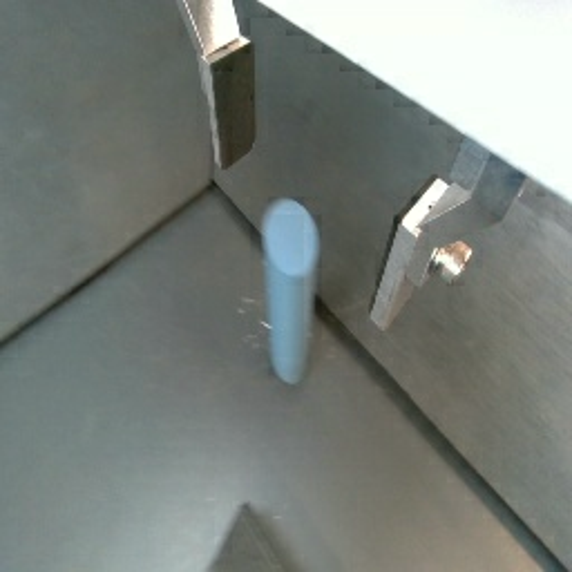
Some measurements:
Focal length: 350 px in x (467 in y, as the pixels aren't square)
Operator: In this picture, how far from the camera is pixel <121, 378>?
Robot: 0.267 m
Operator: Quick one: depth of pixel <296, 126>?
Robot: 0.300 m
Operator: Is pixel <14, 325> less than 0.5 m out from the lens?
Robot: yes
